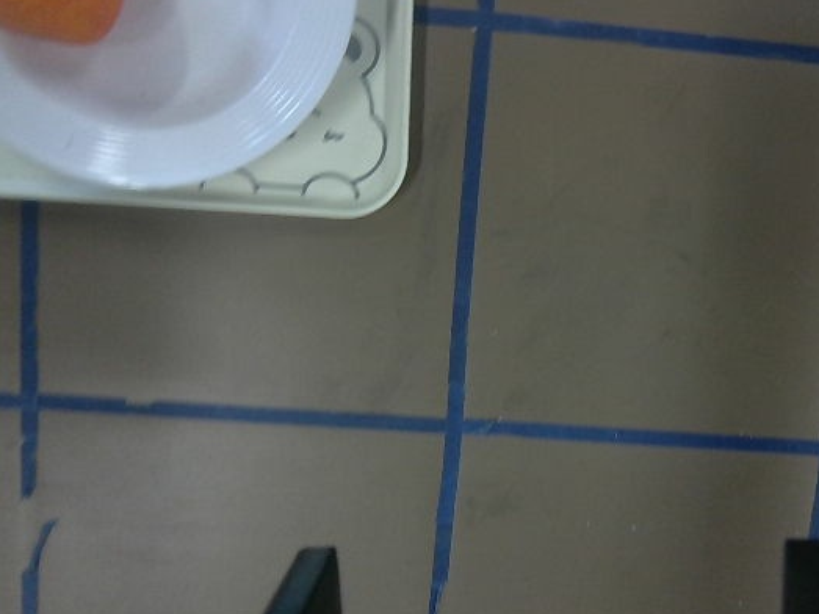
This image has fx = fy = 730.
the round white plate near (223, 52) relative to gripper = left 17 cm, up 16 cm and forward 26 cm
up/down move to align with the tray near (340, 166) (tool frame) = up 10 cm
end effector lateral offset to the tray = left 10 cm
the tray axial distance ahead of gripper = 26 cm
